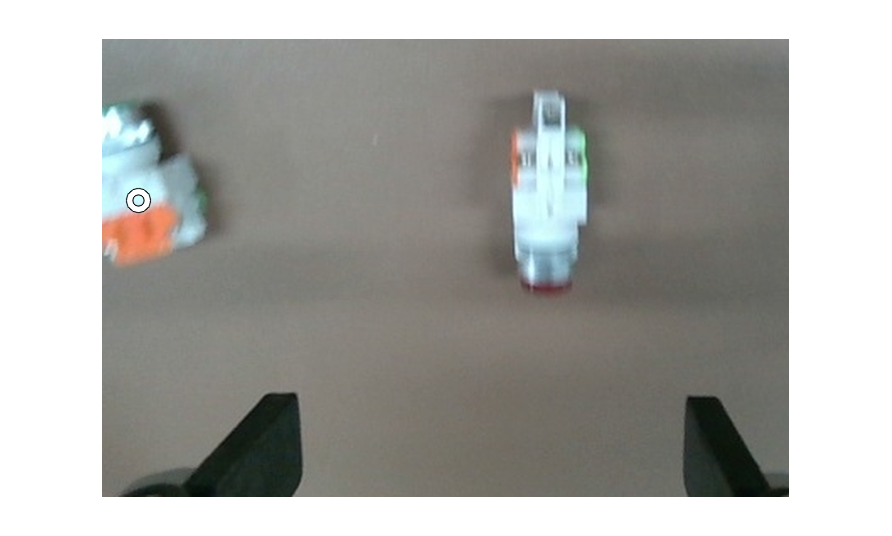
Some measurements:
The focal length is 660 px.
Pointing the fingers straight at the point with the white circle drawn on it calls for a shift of 15.2 cm left and 4.7 cm up.
